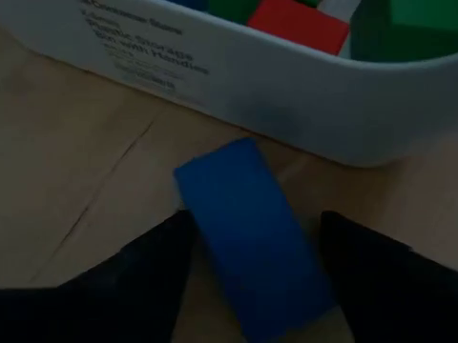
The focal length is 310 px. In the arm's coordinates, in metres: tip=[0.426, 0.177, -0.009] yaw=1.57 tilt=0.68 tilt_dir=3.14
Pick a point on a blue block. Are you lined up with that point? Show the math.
Blue block: pixel (252, 238)
Spot straight below the gripper: (257, 225)
Error right in the picture ≈ -0.003 m
Error up in the picture ≈ -0.006 m
Picture right, in the arm's axes = (cos(yaw), sin(yaw)) = (cos(1.57), sin(1.57)) = (0.001, 1.000)
Picture up, in the arm's axes = (-sin(yaw), cos(yaw)) = (-1.000, 0.001)
Move = error right × picture right + error up × picture up = -0.003 × (0.001, 1.000) + (-0.006) × (-1.000, 0.001) = (0.006, -0.003) m
Goal = tip + move = (0.426, 0.177) + (0.006, -0.003) = (0.432, 0.174) m
Distance to move = √(0.006² + (-0.003)²) = 0.007 m
Lined up (within 0.02 m)? 0.007 < 0.02, so yes
